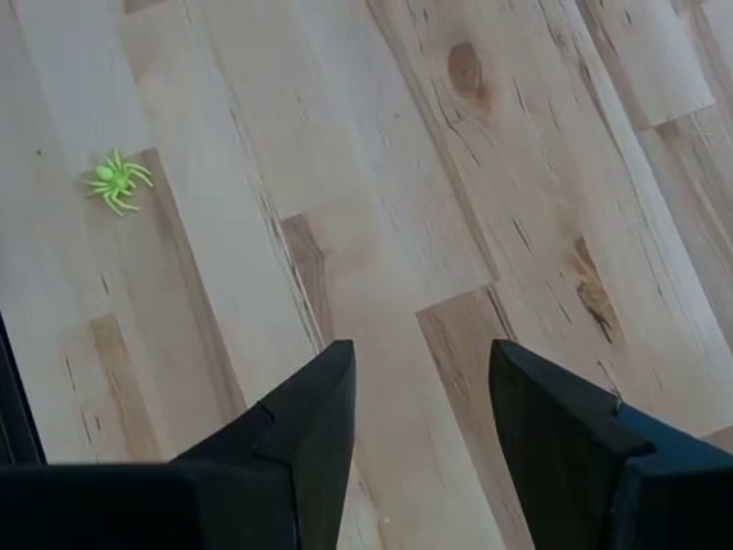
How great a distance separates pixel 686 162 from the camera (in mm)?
233

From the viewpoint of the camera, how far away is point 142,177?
0.799 feet

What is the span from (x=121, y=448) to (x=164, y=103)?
6.56 inches

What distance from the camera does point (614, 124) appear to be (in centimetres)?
23.6

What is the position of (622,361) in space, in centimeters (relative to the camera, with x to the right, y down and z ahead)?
(12.0, 4.0, 22.6)

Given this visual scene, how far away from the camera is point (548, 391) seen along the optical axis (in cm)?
7.7

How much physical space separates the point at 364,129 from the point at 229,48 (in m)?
0.079

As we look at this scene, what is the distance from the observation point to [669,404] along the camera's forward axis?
22.4 cm

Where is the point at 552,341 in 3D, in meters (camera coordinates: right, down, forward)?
(0.087, 0.031, 0.228)

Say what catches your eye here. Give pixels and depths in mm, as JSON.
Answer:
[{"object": "tiny yellow-green plastic spider", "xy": [119, 177], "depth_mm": 243}]

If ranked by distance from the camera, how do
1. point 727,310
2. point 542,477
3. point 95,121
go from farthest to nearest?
1. point 95,121
2. point 727,310
3. point 542,477

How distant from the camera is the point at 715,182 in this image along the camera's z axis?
0.760 feet

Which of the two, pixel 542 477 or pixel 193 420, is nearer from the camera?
pixel 542 477

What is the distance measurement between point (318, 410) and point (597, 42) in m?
0.249

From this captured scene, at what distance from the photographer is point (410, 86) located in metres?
0.242

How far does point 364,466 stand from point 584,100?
8.08 inches

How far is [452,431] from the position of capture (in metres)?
0.227

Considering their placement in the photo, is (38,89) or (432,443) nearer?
(432,443)
